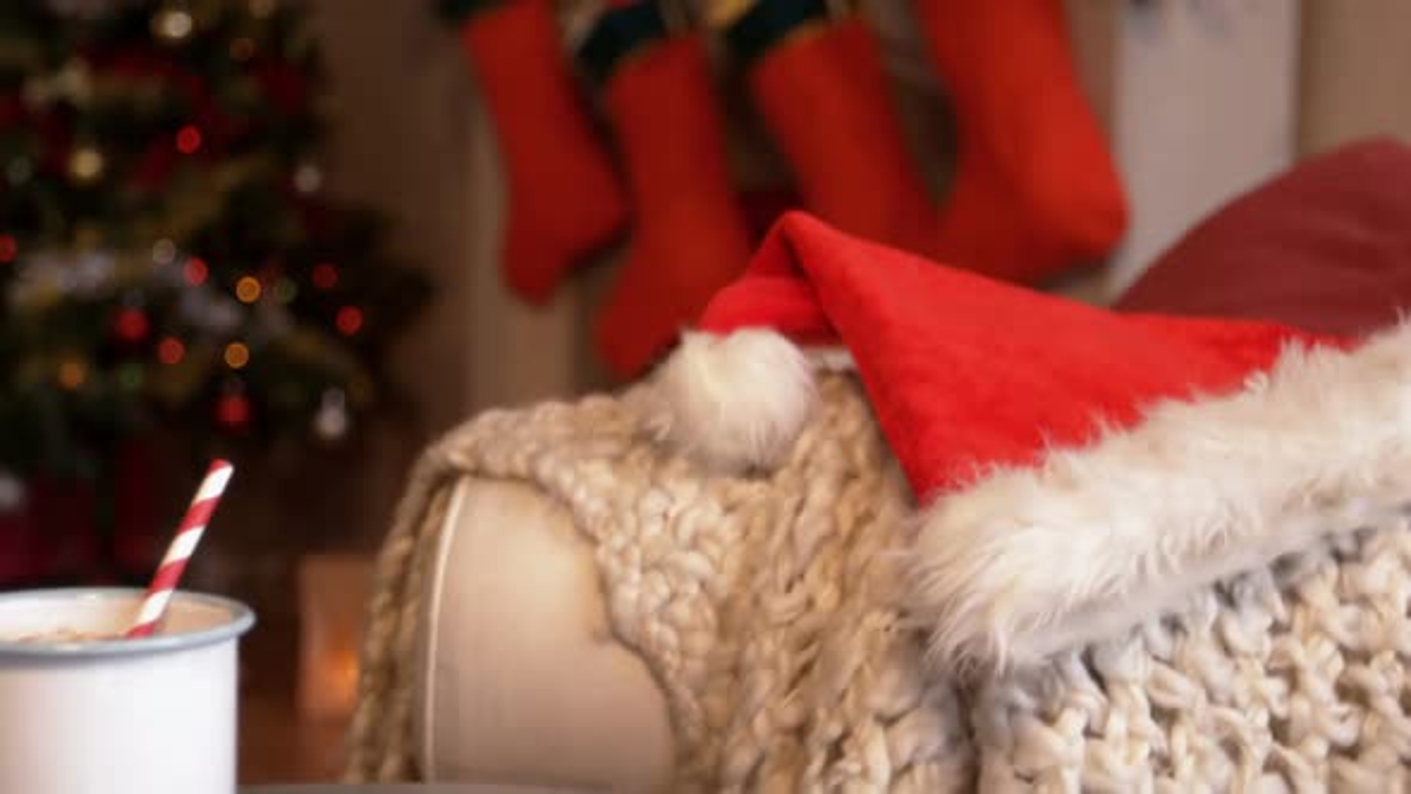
> Work out how far the red and white striped straw at [180, 551] is from the camera's viewpoint.
Roughly 78.0 centimetres
> I'd like to know the width of the red and white striped straw at [180, 551].
Roughly 0.7 centimetres
